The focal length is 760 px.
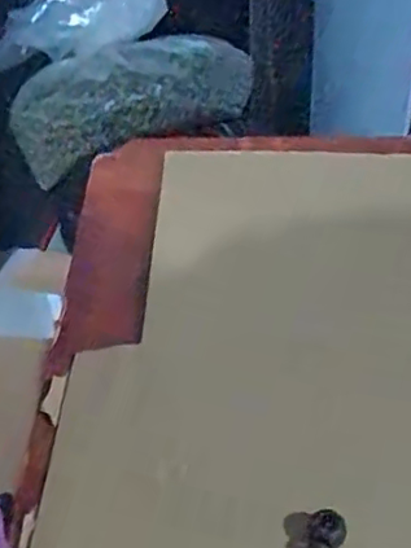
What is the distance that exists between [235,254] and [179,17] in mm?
595

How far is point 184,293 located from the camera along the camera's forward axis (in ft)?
1.49

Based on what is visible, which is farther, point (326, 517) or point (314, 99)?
point (314, 99)

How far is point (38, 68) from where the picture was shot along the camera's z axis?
967 millimetres

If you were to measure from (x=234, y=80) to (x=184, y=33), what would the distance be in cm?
14.5

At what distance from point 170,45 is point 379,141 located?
0.44m

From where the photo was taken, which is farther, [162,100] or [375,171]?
[162,100]

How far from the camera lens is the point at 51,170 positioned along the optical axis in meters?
0.92

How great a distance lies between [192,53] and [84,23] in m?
0.14

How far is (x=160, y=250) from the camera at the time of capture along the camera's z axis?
1.549 ft

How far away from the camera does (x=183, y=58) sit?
91.0 cm

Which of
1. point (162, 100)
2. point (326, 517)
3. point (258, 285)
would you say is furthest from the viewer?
point (162, 100)

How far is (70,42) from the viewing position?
3.113ft

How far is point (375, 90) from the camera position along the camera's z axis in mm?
852

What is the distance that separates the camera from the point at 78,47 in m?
0.95

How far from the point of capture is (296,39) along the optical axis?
2.967 feet

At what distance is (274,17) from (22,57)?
12.94 inches

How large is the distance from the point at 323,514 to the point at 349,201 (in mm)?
223

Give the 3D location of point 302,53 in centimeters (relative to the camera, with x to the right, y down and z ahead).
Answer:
(12.1, -27.4, 92.8)

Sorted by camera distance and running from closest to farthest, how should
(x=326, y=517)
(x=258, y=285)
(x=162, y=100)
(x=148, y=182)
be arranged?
(x=326, y=517) < (x=258, y=285) < (x=148, y=182) < (x=162, y=100)

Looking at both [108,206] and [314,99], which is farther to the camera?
[314,99]

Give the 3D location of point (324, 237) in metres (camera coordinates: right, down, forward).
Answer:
(0.073, -0.023, 0.463)

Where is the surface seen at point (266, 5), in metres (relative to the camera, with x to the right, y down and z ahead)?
(0.071, -0.314, 0.870)
